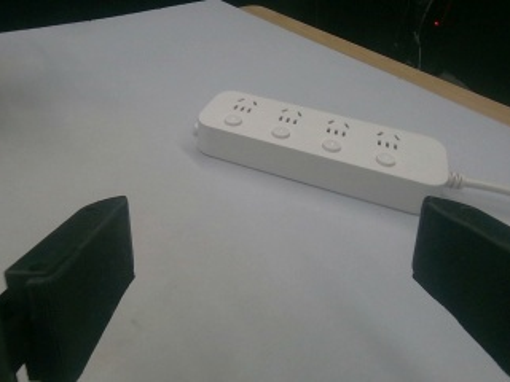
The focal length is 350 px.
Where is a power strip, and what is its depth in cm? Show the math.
Position in the image: (378, 163)
Endpoints: (199, 115), (447, 182)
Apparent size = sqrt((447 - 199)^2 + (182 - 115)^2) = 257 px
True size: about 19.8 cm
Depth = focal length * true size / apparent size = 350 * 19.8 / 257 = 27.0 cm
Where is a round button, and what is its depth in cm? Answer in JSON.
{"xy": [332, 147], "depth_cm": 27.0}
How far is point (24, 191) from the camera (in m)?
0.261
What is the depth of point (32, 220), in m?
0.241
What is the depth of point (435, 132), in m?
0.356
